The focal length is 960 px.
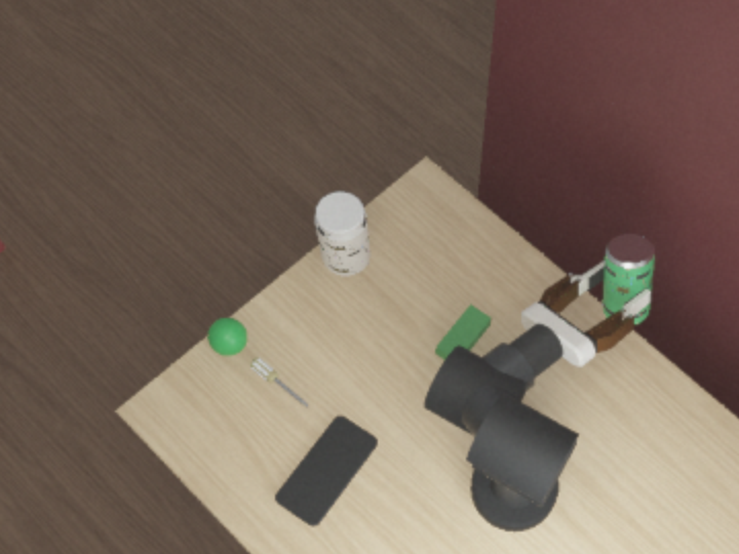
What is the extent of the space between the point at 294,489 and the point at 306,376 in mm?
173

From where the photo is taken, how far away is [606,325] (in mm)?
1236

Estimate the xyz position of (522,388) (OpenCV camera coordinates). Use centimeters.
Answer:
(18.7, 13.7, 115.9)

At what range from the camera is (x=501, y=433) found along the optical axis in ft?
3.485

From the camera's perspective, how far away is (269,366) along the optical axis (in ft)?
4.652

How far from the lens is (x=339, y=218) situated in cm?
139.1

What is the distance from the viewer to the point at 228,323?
4.609 ft

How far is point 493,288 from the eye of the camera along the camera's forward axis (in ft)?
4.830

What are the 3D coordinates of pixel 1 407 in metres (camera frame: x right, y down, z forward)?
(-0.800, 0.288, 2.174)

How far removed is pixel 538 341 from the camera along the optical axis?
1.212 metres

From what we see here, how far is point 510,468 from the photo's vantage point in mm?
1061

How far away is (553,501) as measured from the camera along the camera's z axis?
1.273 m

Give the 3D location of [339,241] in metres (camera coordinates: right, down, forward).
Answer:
(-0.042, -0.051, 1.396)

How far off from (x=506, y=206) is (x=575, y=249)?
17.7 centimetres

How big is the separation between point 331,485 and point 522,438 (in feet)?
1.210

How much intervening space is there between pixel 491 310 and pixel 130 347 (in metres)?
1.065
